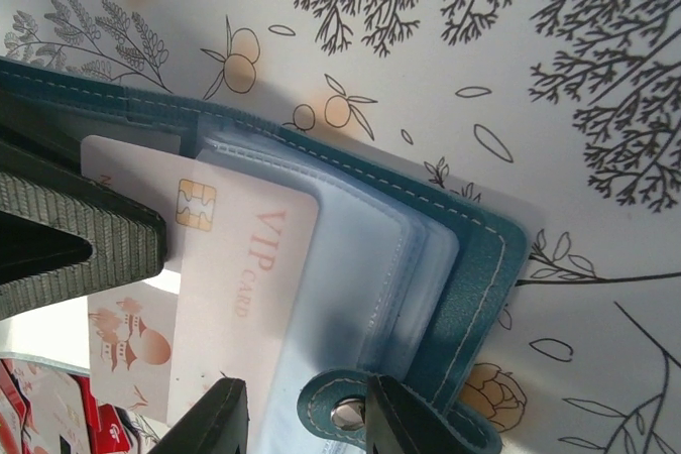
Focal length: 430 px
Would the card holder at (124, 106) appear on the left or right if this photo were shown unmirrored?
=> left
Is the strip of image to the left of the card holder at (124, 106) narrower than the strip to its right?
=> yes
